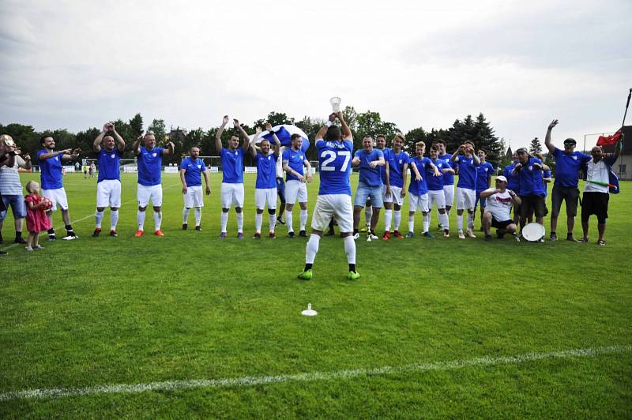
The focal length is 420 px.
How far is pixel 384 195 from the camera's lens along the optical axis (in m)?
10.9

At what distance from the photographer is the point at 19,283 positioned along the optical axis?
252 inches

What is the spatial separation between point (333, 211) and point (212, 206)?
13.0m

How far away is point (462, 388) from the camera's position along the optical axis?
3555mm

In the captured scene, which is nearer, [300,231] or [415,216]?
[300,231]

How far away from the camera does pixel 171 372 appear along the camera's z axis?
3.78 m

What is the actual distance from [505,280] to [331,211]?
3.10 metres

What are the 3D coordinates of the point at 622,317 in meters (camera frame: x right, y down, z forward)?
(3.85, 1.35, 5.21)

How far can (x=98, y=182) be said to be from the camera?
1058 centimetres

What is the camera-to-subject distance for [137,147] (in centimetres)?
1053

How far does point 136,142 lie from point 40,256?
3449 mm

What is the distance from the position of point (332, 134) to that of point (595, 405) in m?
4.95

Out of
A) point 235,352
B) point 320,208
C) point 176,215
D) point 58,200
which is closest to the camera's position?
point 235,352

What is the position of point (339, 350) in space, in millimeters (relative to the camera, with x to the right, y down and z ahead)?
(236, 1422, 4219)

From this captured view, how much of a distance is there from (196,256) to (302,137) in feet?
15.1

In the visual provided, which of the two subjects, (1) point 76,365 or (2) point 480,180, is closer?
(1) point 76,365

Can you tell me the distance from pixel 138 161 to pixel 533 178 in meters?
10.1

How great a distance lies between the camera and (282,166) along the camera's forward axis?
1135 cm

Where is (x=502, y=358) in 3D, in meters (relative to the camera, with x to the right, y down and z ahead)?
(1.83, 1.46, 4.10)

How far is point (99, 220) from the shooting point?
35.1 ft

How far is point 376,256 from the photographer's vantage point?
873 centimetres

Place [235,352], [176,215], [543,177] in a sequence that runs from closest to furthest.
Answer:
[235,352] < [543,177] < [176,215]

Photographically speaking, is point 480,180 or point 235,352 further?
point 480,180
